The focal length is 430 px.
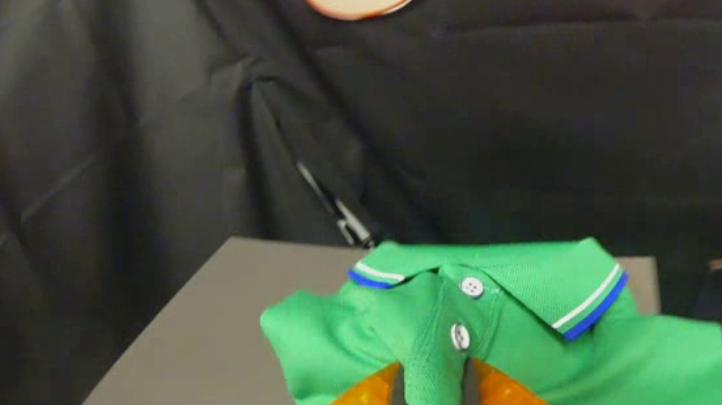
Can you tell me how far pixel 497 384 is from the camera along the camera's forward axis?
0.379ft

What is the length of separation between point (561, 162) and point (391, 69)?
0.397 m

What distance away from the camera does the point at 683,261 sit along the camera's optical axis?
74.7 centimetres

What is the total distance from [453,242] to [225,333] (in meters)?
0.838

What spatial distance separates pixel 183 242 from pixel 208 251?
0.220ft

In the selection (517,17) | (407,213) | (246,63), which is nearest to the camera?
(517,17)

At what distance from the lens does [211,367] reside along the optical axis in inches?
12.11

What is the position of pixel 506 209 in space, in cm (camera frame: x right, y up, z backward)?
(32.2, -1.9, -91.4)

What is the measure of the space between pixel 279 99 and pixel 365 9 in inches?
13.19

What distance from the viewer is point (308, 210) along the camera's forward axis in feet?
3.748

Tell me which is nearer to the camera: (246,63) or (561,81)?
(561,81)

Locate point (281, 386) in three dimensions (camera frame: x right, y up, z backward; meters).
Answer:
(-0.062, -0.150, -0.281)

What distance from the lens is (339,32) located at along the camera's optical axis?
809 mm

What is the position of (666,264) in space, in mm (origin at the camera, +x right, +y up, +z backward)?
(677, -167, -777)

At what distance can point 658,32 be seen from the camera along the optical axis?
49.8 centimetres

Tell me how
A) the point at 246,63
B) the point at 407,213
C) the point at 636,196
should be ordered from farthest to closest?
the point at 407,213 > the point at 246,63 > the point at 636,196

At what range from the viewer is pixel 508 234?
38.04 inches

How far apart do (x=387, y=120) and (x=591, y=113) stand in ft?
1.403

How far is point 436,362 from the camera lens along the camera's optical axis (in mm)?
126

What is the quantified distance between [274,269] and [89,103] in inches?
23.24

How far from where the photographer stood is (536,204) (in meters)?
0.860

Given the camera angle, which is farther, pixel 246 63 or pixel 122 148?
pixel 246 63

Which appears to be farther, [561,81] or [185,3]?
[185,3]
